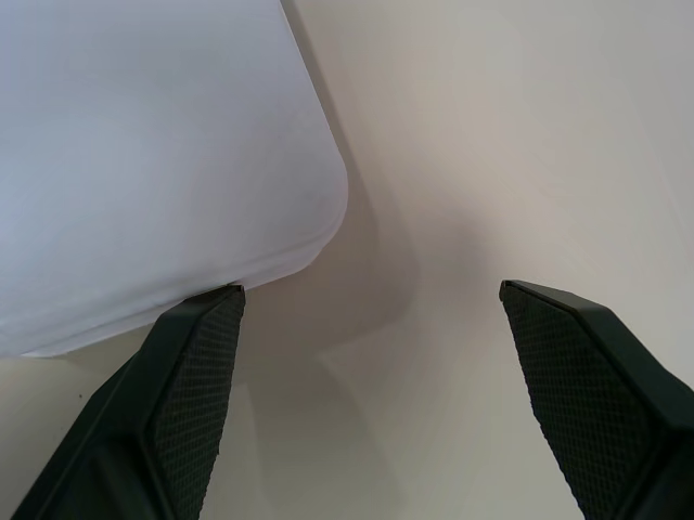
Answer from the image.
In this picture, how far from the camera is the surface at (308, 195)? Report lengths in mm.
roughly 103 mm
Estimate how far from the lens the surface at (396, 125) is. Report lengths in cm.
roughly 13.0 cm
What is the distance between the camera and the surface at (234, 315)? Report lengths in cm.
roughly 8.2 cm
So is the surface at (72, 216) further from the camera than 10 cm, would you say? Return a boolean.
false
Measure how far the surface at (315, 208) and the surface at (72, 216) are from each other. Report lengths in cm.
roughly 5.0 cm
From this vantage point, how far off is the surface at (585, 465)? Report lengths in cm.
roughly 7.0 cm
